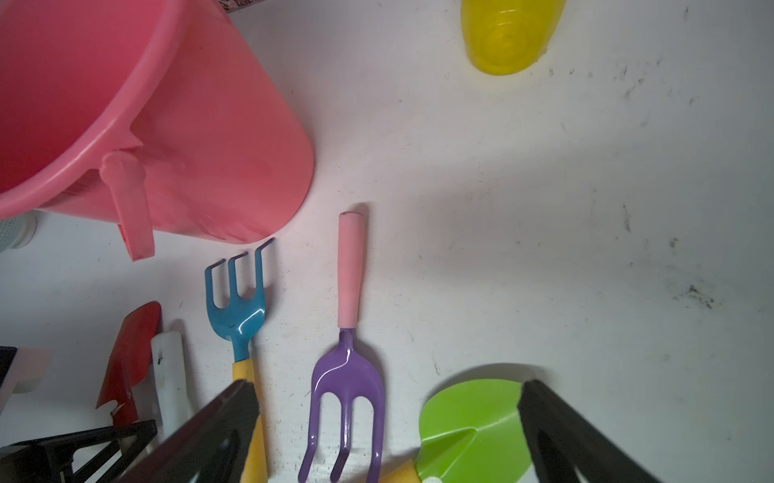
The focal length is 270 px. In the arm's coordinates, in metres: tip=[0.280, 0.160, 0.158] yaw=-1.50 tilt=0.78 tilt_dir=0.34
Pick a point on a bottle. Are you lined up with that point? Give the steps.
Bottle: at (509, 29)
Where the gripper would land, going straight down: (433, 352)
Error right in the picture ~ 0.079 m
Error up in the picture ~ 0.252 m
Picture right, in the arm's axes = (cos(yaw), sin(yaw)) = (cos(-1.50), sin(-1.50)) = (0.071, -0.997)
Picture up, in the arm's axes = (-sin(yaw), cos(yaw)) = (0.997, 0.071)
Move = error right * picture right + error up * picture up = 0.079 * (0.071, -0.997) + 0.252 * (0.997, 0.071) = (0.257, -0.061) m
Goal = tip + move = (0.280, 0.160) + (0.257, -0.061) = (0.537, 0.099) m
Distance to move = sqrt(0.257**2 + (-0.061)**2) = 0.264 m
Lined up (within 0.02 m)? 0.264 >= 0.02, so no
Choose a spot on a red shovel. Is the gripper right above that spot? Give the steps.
Red shovel: at (130, 359)
Where the gripper would land, going straight down: (433, 352)
Error right in the picture ~ -0.315 m
Error up in the picture ~ -0.015 m
Picture right, in the arm's axes = (cos(yaw), sin(yaw)) = (cos(-1.50), sin(-1.50)) = (0.071, -0.997)
Picture up, in the arm's axes = (-sin(yaw), cos(yaw)) = (0.997, 0.071)
Move = error right * picture right + error up * picture up = -0.315 * (0.071, -0.997) + (-0.015) * (0.997, 0.071) = (-0.037, 0.313) m
Goal = tip + move = (0.280, 0.160) + (-0.037, 0.313) = (0.243, 0.473) m
Distance to move = sqrt((-0.037)**2 + 0.313**2) = 0.315 m
Lined up (within 0.02 m)? 0.315 >= 0.02, so no
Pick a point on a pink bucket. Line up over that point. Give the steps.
Pink bucket: at (151, 133)
Where the gripper would land, going straight down: (433, 352)
Error right in the picture ~ -0.128 m
Error up in the picture ~ 0.111 m
Picture right, in the arm's axes = (cos(yaw), sin(yaw)) = (cos(-1.50), sin(-1.50)) = (0.071, -0.997)
Picture up, in the arm's axes = (-sin(yaw), cos(yaw)) = (0.997, 0.071)
Move = error right * picture right + error up * picture up = -0.128 * (0.071, -0.997) + 0.111 * (0.997, 0.071) = (0.102, 0.135) m
Goal = tip + move = (0.280, 0.160) + (0.102, 0.135) = (0.382, 0.295) m
Distance to move = sqrt(0.102**2 + 0.135**2) = 0.169 m
Lined up before the move (within 0.02 m)? 0.169 >= 0.02, so no
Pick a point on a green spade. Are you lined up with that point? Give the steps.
Green spade: at (474, 448)
Where the gripper would land, going straight down: (433, 352)
Error right in the picture ~ 0.030 m
Error up in the picture ~ -0.063 m
Picture right, in the arm's axes = (cos(yaw), sin(yaw)) = (cos(-1.50), sin(-1.50)) = (0.071, -0.997)
Picture up, in the arm's axes = (-sin(yaw), cos(yaw)) = (0.997, 0.071)
Move = error right * picture right + error up * picture up = 0.030 * (0.071, -0.997) + (-0.063) * (0.997, 0.071) = (-0.061, -0.034) m
Goal = tip + move = (0.280, 0.160) + (-0.061, -0.034) = (0.219, 0.126) m
Distance to move = sqrt((-0.061)**2 + (-0.034)**2) = 0.070 m
Lined up (within 0.02 m)? 0.070 >= 0.02, so no
